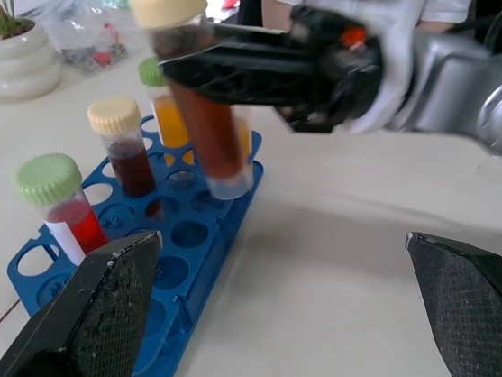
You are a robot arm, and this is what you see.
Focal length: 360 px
For a person standing where the camera is and facing the same way, which hand, right or left, is farther from the cream cap @ (113, 116)?
Answer:
right
If you were aiming the camera, would you swing it right or left to put the cream cap @ (113, 116) dead centre?
Answer:
left
